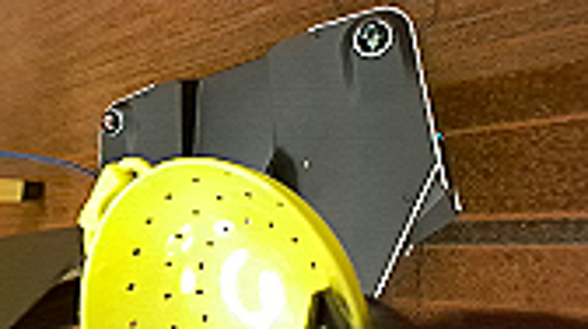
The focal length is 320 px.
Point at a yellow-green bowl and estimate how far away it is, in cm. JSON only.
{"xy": [211, 253], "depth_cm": 15.4}
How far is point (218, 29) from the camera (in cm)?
73.0
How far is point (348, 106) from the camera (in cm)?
45.7
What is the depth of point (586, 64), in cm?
47.1
